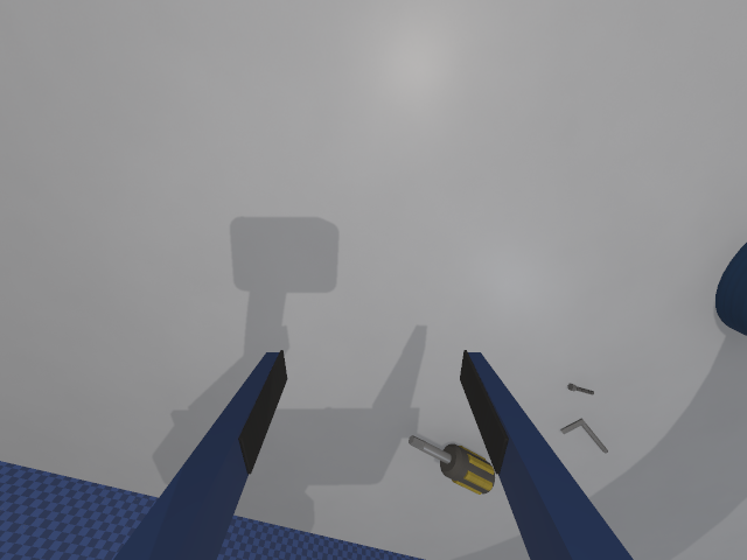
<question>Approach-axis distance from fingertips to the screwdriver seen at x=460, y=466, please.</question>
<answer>Approx. 4.1 centimeters</answer>
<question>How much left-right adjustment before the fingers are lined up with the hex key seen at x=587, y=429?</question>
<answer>Right: 16.5 centimeters</answer>
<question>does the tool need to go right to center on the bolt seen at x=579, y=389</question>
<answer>Yes</answer>
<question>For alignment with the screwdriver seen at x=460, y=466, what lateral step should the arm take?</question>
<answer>Right: 6.3 centimeters</answer>
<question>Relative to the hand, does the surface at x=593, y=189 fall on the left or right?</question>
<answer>Right</answer>
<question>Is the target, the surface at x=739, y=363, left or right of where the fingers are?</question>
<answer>Right</answer>
